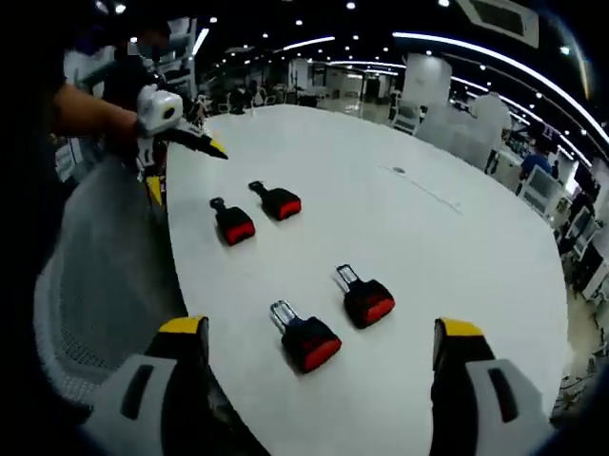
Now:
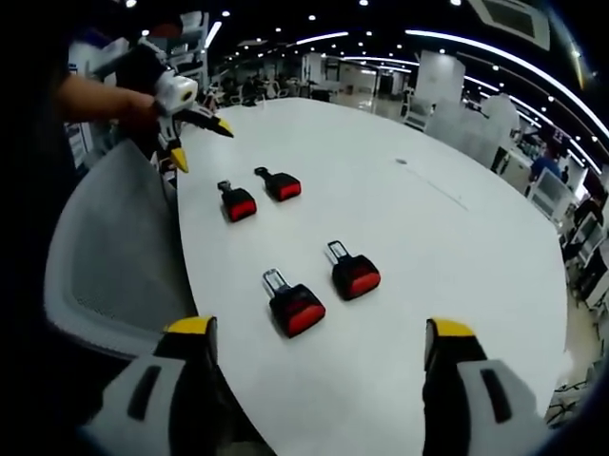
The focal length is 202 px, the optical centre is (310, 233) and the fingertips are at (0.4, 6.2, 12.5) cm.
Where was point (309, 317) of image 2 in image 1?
[325, 352]
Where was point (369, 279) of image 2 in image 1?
[384, 306]
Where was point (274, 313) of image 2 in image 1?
[286, 348]
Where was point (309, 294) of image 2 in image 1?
[323, 327]
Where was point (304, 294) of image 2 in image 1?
[318, 327]
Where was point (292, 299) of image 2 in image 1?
[306, 334]
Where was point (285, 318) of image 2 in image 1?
[300, 354]
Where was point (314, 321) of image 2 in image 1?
[330, 355]
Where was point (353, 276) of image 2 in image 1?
[367, 305]
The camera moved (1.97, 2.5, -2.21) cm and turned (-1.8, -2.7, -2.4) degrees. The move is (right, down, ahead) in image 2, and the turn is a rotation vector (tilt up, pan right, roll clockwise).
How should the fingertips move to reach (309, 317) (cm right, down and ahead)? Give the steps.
Match in image 1: (325, 352)
Lens distortion: too large to triangulate
Estimated depth ≈ 19.9 cm
Right of the camera ≈ -0.1 cm
Down from the camera ≈ 8.9 cm
From the fingertips = (right, down, depth) - fingertips = (-0.1, 8.9, 19.9) - (0.4, 6.2, 12.5) = (-0.5, 2.7, 7.4) cm
If I closed now, would that point be between the fingertips? no
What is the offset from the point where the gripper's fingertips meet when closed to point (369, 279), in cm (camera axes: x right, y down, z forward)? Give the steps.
Match in image 1: (384, 306)
Lens distortion: too large to triangulate
Estimated depth ≈ 23.0 cm
Right of the camera ≈ 7.1 cm
Down from the camera ≈ 5.6 cm
From the fingertips = (right, down, depth) - fingertips = (7.1, 5.6, 23.0) - (0.4, 6.2, 12.5) = (6.7, -0.6, 10.5) cm
If I closed now, would that point be between the fingertips? no
